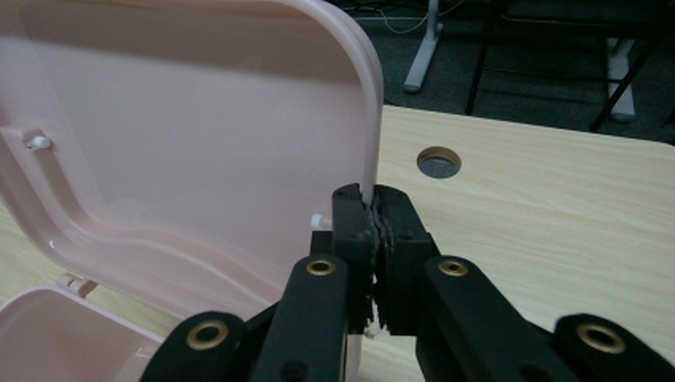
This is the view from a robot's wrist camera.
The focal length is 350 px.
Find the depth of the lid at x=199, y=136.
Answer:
176 millimetres.
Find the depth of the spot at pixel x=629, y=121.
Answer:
1175 millimetres.
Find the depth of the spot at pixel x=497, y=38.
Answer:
1532 millimetres.
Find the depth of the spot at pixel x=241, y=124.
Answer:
165 millimetres.
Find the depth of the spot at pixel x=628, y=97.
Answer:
1205 millimetres.
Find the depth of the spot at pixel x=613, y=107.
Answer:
1076 millimetres.
